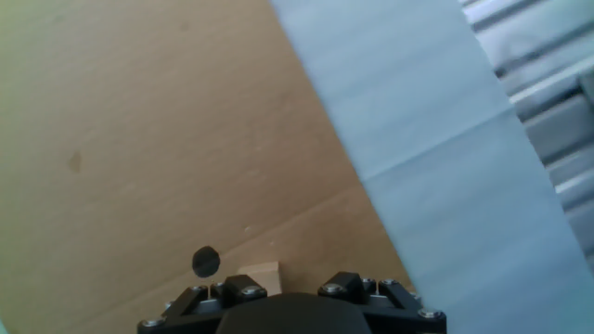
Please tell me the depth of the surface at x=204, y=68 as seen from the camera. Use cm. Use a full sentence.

The distance from the camera to the surface at x=204, y=68 is 31.9 cm.

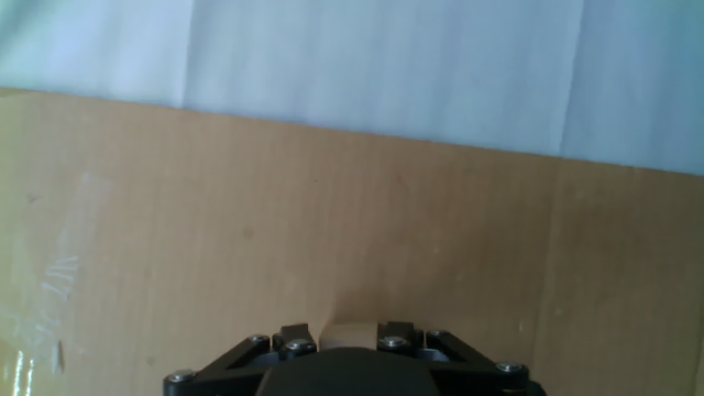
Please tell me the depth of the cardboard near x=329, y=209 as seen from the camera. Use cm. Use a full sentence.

The distance from the camera to the cardboard near x=329, y=209 is 28.1 cm.

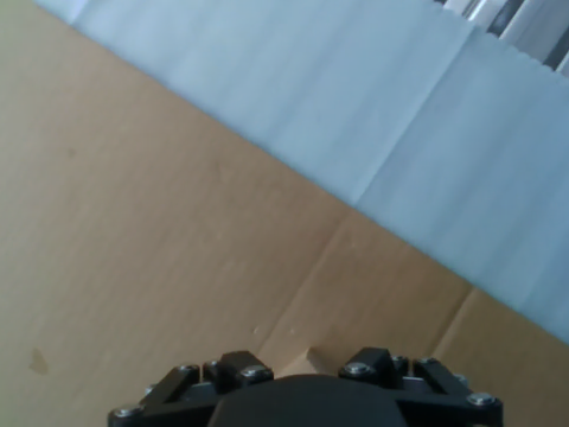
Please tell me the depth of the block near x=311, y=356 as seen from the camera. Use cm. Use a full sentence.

The distance from the camera to the block near x=311, y=356 is 31.1 cm.

